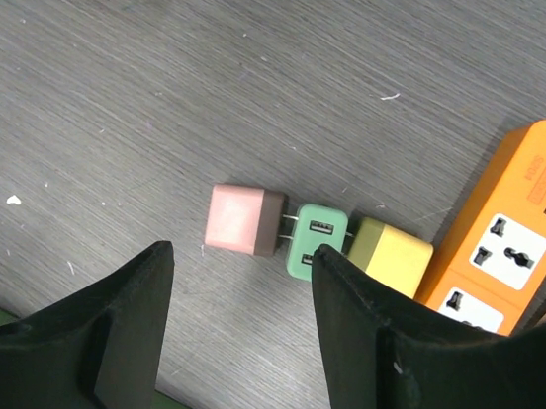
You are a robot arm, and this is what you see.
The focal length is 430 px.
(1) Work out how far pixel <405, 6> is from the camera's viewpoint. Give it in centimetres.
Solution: 28.6
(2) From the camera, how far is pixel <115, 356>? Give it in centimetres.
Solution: 8.4
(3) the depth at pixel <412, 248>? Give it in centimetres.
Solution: 25.5
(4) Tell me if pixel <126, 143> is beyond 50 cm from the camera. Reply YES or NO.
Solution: NO
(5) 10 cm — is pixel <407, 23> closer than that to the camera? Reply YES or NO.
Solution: NO
